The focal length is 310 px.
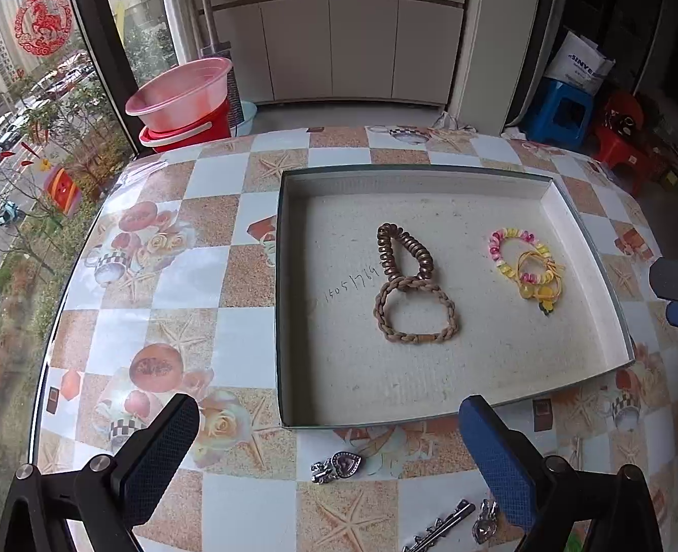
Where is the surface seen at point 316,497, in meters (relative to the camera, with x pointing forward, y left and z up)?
(0.163, 0.013, -0.141)

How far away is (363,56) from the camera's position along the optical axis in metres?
1.188

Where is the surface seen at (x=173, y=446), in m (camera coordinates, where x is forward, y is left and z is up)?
(0.078, 0.052, -0.053)

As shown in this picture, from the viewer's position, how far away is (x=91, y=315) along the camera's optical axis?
0.762 ft

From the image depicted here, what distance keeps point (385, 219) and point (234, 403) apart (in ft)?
0.647

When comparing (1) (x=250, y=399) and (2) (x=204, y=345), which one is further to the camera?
(2) (x=204, y=345)

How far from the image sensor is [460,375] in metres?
0.204

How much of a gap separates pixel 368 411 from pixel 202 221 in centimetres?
23.0

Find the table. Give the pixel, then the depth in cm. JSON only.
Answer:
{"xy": [223, 285], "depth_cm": 24.8}

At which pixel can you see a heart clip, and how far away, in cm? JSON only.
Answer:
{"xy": [337, 466], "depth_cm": 17.2}

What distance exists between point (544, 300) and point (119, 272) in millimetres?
399

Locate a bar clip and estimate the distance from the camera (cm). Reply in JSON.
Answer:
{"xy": [434, 533], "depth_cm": 14.4}

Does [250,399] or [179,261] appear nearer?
[250,399]

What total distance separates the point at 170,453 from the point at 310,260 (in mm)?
192

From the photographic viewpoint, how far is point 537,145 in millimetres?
371

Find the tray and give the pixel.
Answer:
(594,244)

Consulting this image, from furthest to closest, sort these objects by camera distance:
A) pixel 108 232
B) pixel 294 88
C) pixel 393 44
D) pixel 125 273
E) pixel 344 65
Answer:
pixel 294 88 > pixel 344 65 > pixel 393 44 > pixel 108 232 > pixel 125 273

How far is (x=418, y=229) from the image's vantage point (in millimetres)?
272

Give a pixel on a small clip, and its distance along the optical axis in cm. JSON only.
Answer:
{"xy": [486, 522], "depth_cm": 14.4}

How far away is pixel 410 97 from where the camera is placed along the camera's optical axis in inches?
53.97

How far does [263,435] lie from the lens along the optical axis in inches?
7.31

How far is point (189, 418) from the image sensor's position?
0.297 ft
